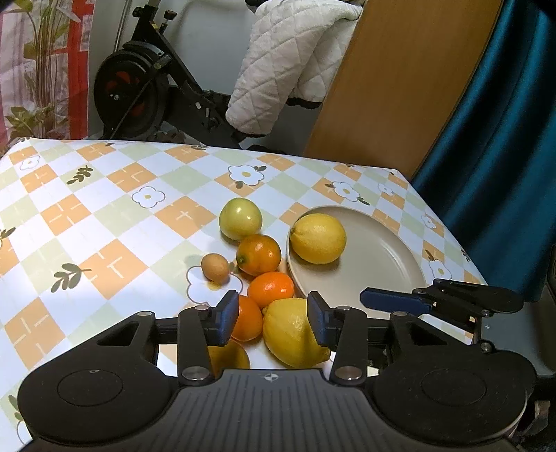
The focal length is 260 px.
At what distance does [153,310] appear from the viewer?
206mm

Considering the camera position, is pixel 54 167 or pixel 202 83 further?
pixel 202 83

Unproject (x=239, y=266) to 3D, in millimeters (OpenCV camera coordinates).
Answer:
(-30, 30, 247)

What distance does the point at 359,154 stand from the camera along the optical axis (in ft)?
2.089

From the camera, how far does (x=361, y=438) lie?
3.7cm

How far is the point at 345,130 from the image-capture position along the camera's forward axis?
0.606 meters

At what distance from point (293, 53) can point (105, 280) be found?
697 mm

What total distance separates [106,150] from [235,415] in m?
0.425

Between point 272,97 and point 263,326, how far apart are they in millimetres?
675

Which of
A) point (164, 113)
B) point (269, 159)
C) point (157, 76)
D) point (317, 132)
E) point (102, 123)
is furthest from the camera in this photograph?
point (102, 123)

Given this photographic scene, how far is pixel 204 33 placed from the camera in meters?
0.950

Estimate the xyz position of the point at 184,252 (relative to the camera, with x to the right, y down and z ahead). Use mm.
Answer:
(-91, 18, 261)

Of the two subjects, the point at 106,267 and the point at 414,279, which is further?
the point at 414,279

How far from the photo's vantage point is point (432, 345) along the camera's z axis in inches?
2.76

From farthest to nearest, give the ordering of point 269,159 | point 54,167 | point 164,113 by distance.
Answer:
1. point 164,113
2. point 269,159
3. point 54,167

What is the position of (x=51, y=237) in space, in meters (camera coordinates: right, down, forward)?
(-0.242, 0.003, 0.210)

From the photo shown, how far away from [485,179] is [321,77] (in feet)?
1.782

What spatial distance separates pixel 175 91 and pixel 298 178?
845 millimetres

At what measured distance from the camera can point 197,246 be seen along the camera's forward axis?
10.65 inches

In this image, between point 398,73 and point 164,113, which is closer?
point 398,73

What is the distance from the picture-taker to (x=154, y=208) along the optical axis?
287 mm

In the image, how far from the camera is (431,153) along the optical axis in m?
0.575

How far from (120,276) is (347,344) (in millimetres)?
220
